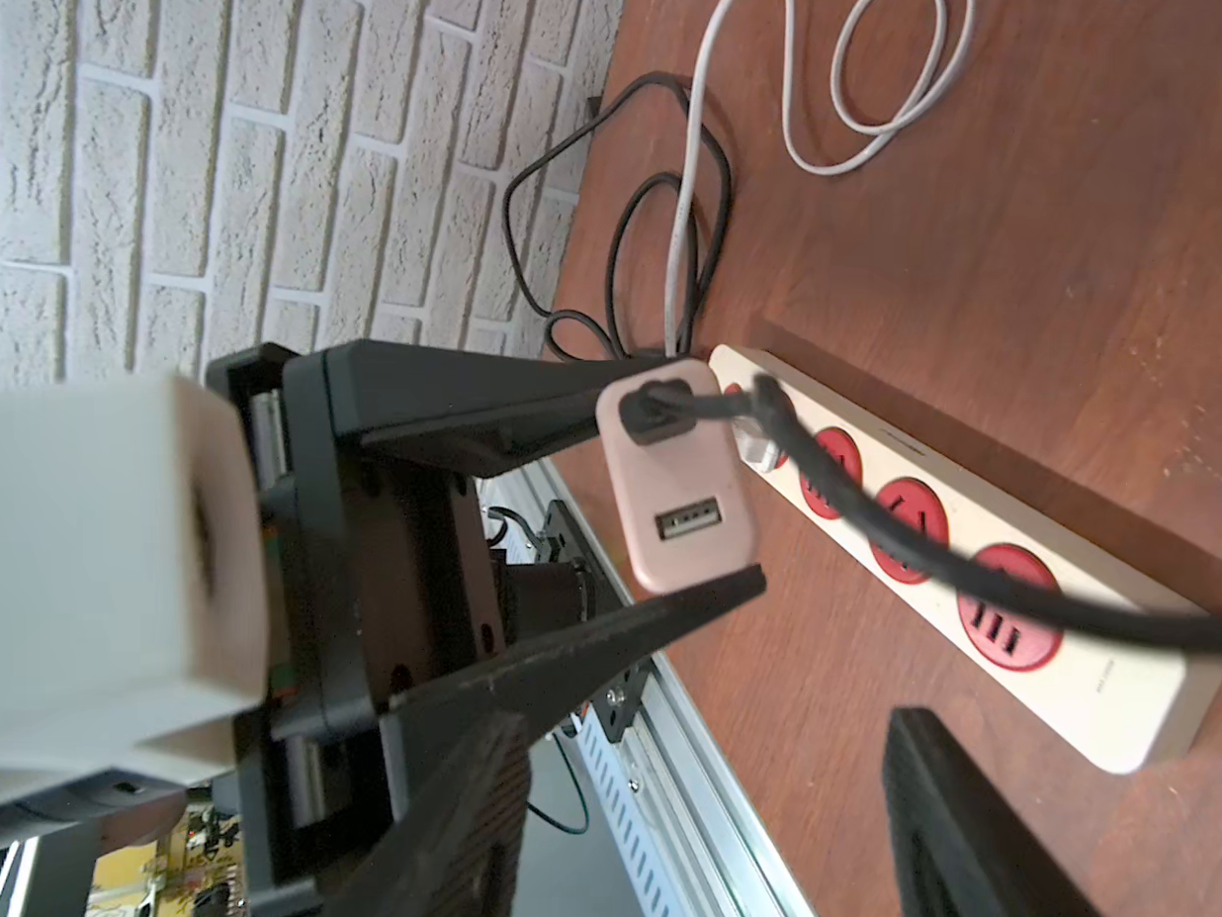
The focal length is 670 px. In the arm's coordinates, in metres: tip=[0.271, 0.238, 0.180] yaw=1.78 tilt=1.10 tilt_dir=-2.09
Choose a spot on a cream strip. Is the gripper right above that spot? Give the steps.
Cream strip: at (1115, 695)
Spot straight below the gripper: (1175, 637)
Gap right in the image ≈ -0.016 m
Gap up in the image ≈ -0.017 m
Image right, in the arm's axes = (cos(yaw), sin(yaw)) = (cos(1.78), sin(1.78)) = (-0.208, 0.978)
Image up, in the arm's axes = (-sin(yaw), cos(yaw)) = (-0.978, -0.208)
Move = gap right × image right + gap up × image up = -0.016 × (-0.208, 0.978) + (-0.017) × (-0.978, -0.208) = (0.020, -0.012) m
New position = tip + move = (0.271, 0.238) + (0.020, -0.012) = (0.291, 0.226) m
Length of the move = √(0.020² + (-0.012)²) = 0.023 m
Lined up (within 0.02 m)? 0.023 ≥ 0.02, so no
